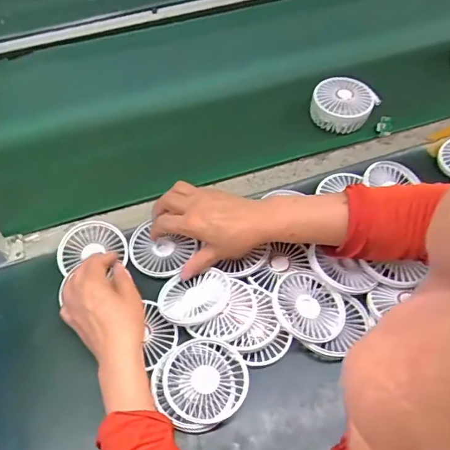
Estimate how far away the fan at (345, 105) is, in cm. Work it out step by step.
Edges: (310, 102), (380, 102)
Actual size: about 11.2 cm
Size in pixels = 380 - 310 = 70 px
Focal length: about 440 px
Depth = focal length * actual size / size in pixels = 440 * 11.2 / 70 = 70.4 cm
